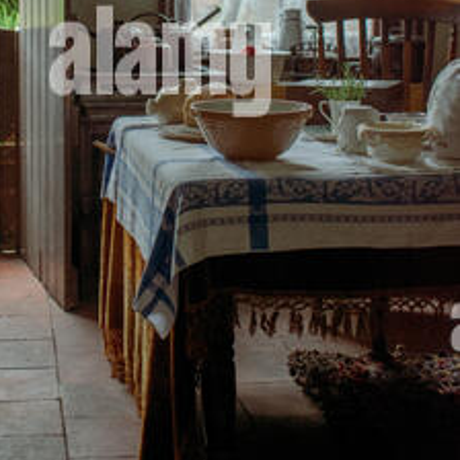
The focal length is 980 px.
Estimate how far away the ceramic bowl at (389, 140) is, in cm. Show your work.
Edge pixels: (358, 139), (429, 139)
Physical size ≈ 14.4 cm
Apparent size = 429 − 358 = 71 px
Depth = focal length × physical size ÷ apparent size = 980 × 14.4 ÷ 71 = 198.8 cm
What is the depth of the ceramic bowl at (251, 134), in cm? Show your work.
Edge pixels: (192, 111), (311, 111)
Physical size ≈ 24.9 cm
Apparent size = 311 − 192 = 119 px
Depth = focal length × physical size ÷ apparent size = 980 × 24.9 ÷ 119 = 205.1 cm
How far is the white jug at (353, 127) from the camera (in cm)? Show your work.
Edge pixels: (358, 103), (358, 154)
Physical size ≈ 11.0 cm
Apparent size = 154 − 103 = 51 px
Depth = focal length × physical size ÷ apparent size = 980 × 11.0 ÷ 51 = 211.4 cm
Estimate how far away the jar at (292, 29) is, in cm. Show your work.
Edge pixels: (291, 7), (291, 52)
Physical size ≈ 21.3 cm
Apparent size = 52 − 7 = 45 px
Depth = focal length × physical size ÷ apparent size = 980 × 21.3 ÷ 45 = 463.9 cm
